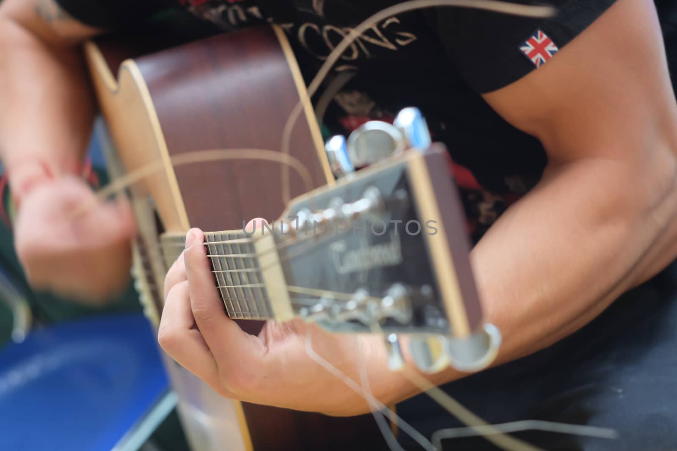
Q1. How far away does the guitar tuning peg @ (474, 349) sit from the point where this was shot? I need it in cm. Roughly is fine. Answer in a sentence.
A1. The z-distance from the camera to the guitar tuning peg @ (474, 349) is 31 cm.

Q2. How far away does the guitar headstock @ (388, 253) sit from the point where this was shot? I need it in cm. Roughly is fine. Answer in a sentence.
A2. The z-distance from the camera to the guitar headstock @ (388, 253) is 33 cm.

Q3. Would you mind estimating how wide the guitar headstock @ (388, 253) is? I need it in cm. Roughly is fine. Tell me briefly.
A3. Measured across, the guitar headstock @ (388, 253) comes to 8 cm.

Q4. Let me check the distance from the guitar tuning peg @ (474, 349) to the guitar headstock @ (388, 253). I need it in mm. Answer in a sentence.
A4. Measured in 3D, the distance from the guitar tuning peg @ (474, 349) to the guitar headstock @ (388, 253) is 53 mm.

